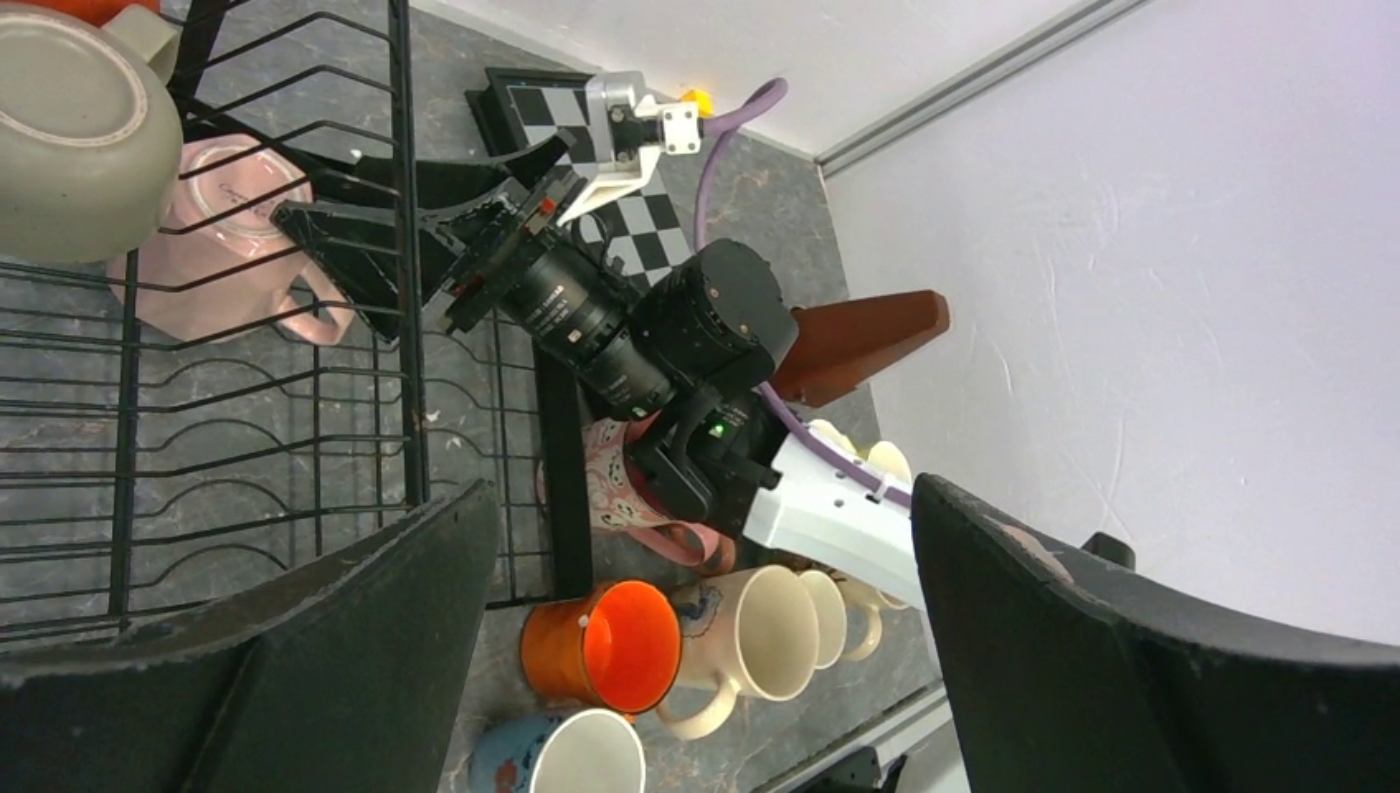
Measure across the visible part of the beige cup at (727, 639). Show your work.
Real size ~ 8.4 cm
Endpoints: (704, 582), (750, 695)
Size in pixels = sqrt((750 - 704)**2 + (695 - 582)**2) = 122 px
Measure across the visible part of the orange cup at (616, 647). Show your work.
Real size ~ 11.2 cm
Endpoints: (520, 647), (679, 647)
Size in pixels = 679 - 520 = 159 px
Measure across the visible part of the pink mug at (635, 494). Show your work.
Real size ~ 13.0 cm
Endpoints: (590, 427), (683, 566)
Size in pixels = sqrt((683 - 590)**2 + (566 - 427)**2) = 167 px
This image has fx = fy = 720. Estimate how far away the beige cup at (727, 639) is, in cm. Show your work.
Depth = focal length * real size / size in pixels = 720 * 8.4 / 122 = 49.6 cm
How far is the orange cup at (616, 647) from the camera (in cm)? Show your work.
Depth = focal length * real size / size in pixels = 720 * 11.2 / 159 = 50.7 cm
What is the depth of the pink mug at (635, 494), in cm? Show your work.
Depth = focal length * real size / size in pixels = 720 * 13.0 / 167 = 56.0 cm
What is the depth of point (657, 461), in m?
0.393
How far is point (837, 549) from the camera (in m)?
0.398
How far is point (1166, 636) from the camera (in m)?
0.067
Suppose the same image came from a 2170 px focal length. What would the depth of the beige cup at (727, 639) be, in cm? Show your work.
Depth = focal length * real size / size in pixels = 2170 * 8.4 / 122 = 149.4 cm
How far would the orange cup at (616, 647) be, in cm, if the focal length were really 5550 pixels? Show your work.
Depth = focal length * real size / size in pixels = 5550 * 11.2 / 159 = 390.9 cm
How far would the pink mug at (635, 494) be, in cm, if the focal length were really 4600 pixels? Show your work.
Depth = focal length * real size / size in pixels = 4600 * 13.0 / 167 = 358.1 cm
